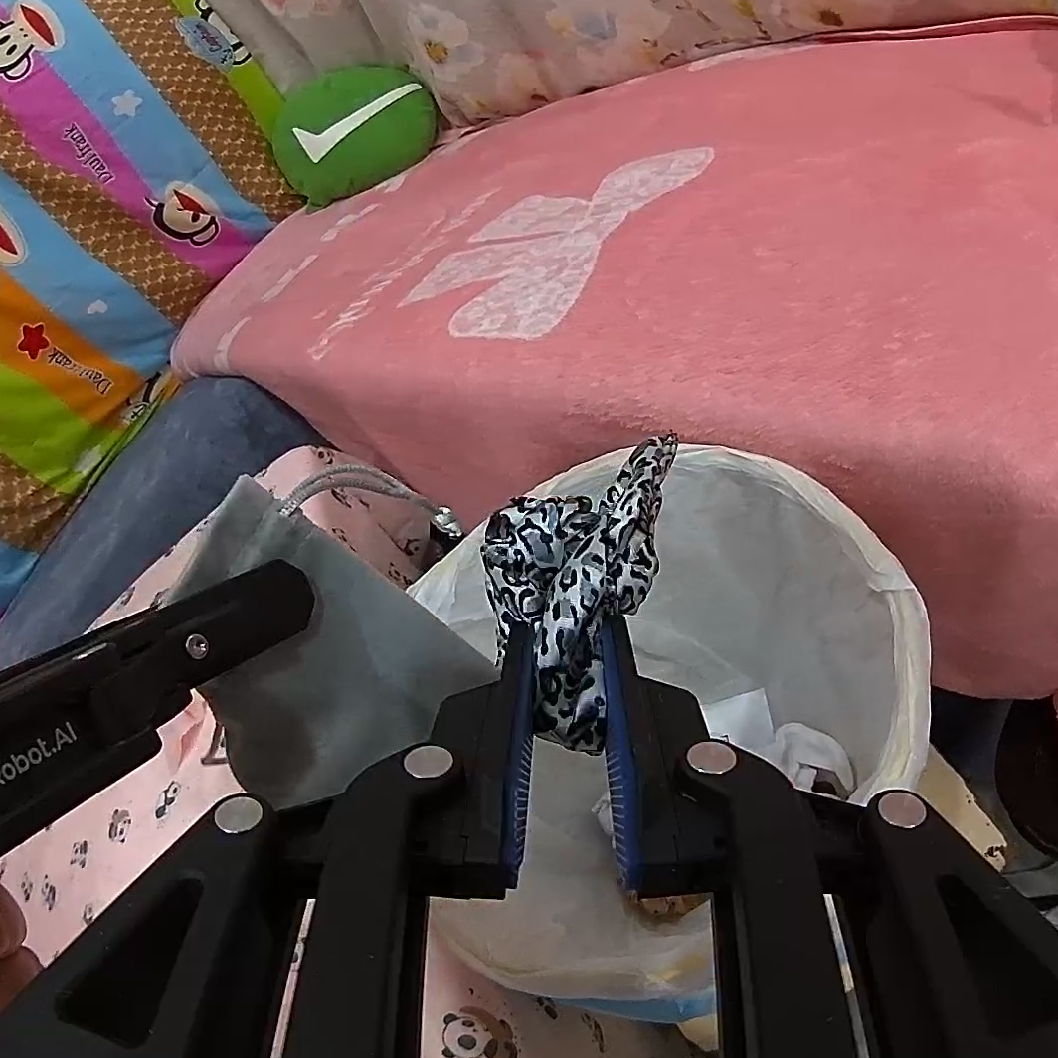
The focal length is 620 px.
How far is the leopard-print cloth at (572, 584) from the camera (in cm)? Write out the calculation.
Real span ≈ 3.4 cm
Edge pixels: (487, 571), (645, 596)
Span in pixels = √((645 - 487)² + (596 - 571)²) = 160 px
Distance from the camera = focal length × real span / span in pixels = 620 × 3.4 / 160 = 13.2 cm
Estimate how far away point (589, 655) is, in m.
0.11
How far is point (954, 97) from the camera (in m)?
0.36
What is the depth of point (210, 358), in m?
0.86
